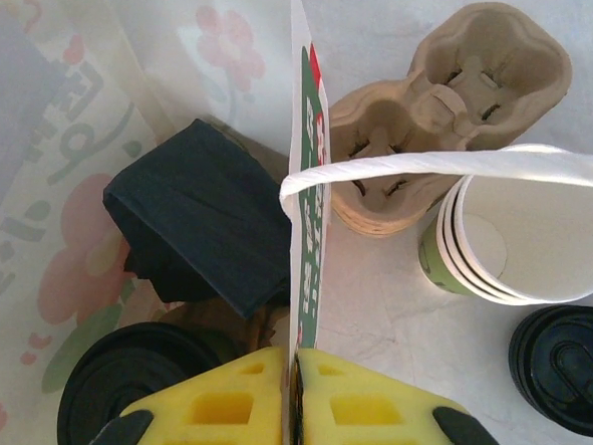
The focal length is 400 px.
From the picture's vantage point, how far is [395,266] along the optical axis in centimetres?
35.5

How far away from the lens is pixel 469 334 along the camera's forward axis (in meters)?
0.340

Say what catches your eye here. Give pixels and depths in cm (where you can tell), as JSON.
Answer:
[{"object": "paper bag", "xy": [305, 178], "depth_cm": 9.1}, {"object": "cup carrier", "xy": [451, 106], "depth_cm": 30.0}, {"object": "takeout coffee", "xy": [134, 384]}, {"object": "dark napkin", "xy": [200, 218]}]

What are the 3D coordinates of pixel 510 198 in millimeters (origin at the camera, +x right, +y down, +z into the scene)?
(144, -16, 268)

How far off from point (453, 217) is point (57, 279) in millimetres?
224

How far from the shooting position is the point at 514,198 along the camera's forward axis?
0.266 meters

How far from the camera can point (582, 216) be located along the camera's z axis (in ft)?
0.742

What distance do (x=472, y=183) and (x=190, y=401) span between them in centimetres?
23.6

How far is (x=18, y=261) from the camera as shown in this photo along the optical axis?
0.186m

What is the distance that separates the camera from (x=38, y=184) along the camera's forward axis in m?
0.185

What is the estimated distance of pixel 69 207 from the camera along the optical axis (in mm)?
206

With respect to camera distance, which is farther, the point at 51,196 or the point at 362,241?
the point at 362,241

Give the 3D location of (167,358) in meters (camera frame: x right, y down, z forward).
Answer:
(-0.059, 0.062, 0.179)

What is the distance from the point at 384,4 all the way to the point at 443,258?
1.013 ft

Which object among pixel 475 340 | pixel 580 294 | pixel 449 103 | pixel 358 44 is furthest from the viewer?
pixel 358 44

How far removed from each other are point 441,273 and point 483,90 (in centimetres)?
14.8

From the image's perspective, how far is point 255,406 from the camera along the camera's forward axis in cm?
6.5

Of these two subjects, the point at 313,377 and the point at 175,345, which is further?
the point at 175,345
